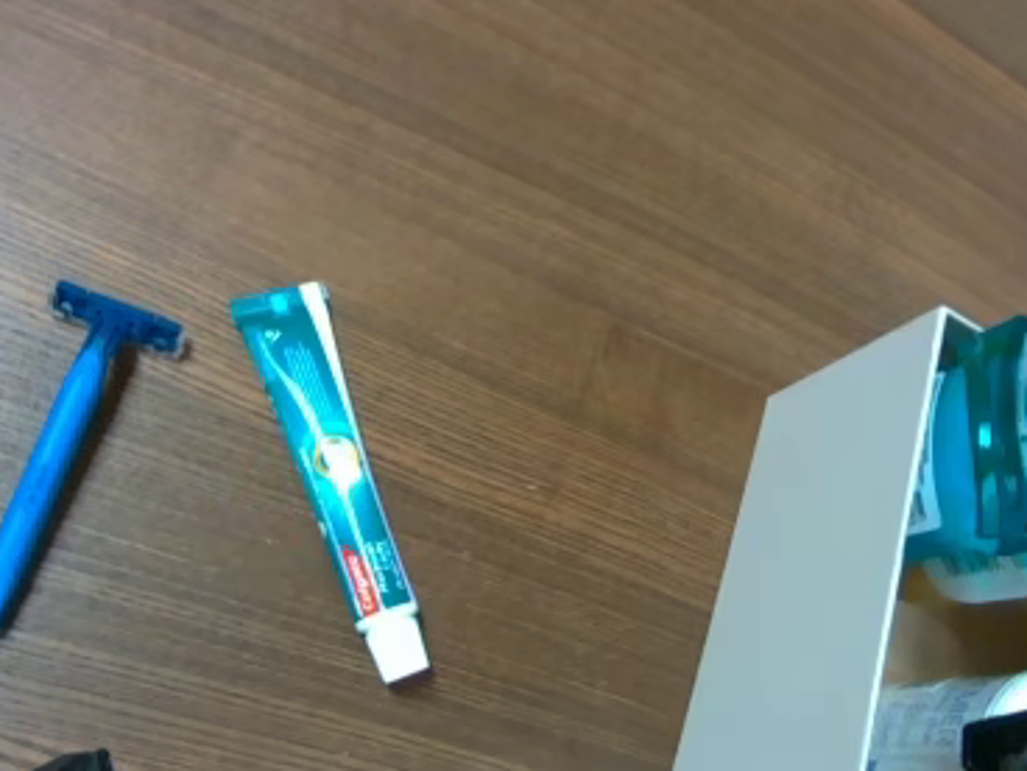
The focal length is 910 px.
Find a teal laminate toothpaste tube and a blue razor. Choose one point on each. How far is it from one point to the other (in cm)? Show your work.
Teal laminate toothpaste tube: at (286, 319), depth ≈ 31.7 cm
Blue razor: at (124, 325), depth ≈ 29.3 cm
Difference across the image ≈ 4.6 cm
Depth difference = 31.7 − 29.3 = 2.4 cm
Distance = √(difference across the image² + depth difference²) = √(4.6² + 2.4²) = 5.2 cm
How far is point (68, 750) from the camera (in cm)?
26.9
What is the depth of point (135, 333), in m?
0.30
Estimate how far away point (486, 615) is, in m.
0.33
